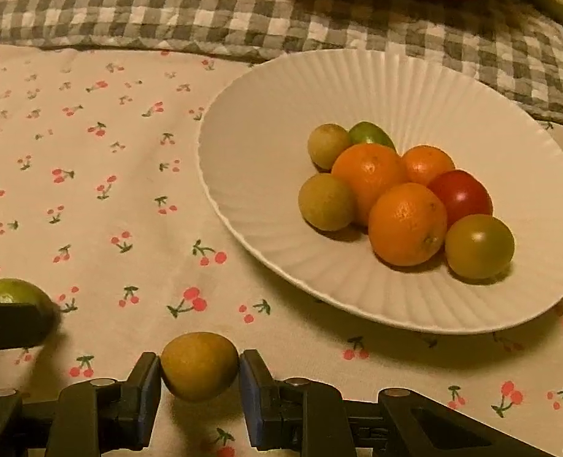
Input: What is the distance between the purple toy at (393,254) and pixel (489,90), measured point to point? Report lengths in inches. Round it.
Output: Not in the image.
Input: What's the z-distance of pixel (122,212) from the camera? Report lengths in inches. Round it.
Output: 9
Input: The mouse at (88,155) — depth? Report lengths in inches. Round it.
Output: Not in this picture.
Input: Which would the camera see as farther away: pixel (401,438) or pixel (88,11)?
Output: pixel (88,11)
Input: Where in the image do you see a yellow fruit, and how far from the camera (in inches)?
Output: (199,366), 5 inches
